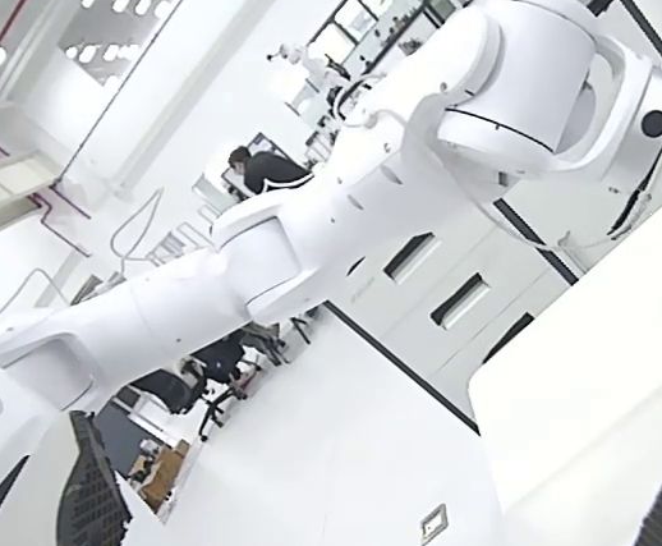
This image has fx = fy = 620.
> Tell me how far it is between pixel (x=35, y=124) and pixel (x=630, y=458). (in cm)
~700.8 centimeters.
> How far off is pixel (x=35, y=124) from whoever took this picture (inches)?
~259.7 inches.
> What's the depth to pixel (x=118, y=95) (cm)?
~634.4 centimeters.
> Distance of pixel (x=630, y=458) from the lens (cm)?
~53.7 centimeters.
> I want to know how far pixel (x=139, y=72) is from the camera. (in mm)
~6262 millimeters.
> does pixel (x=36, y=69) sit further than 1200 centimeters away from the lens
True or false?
False.
